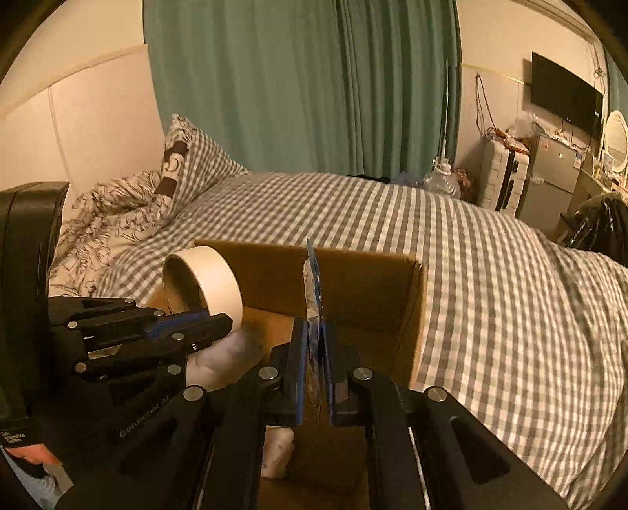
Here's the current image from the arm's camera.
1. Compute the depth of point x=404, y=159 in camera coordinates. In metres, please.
1.855 m
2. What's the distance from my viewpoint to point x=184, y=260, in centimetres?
15.4 cm
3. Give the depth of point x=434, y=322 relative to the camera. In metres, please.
0.237 m
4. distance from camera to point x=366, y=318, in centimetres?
22.8 cm
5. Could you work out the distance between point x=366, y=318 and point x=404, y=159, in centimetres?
201.8 cm
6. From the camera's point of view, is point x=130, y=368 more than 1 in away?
yes
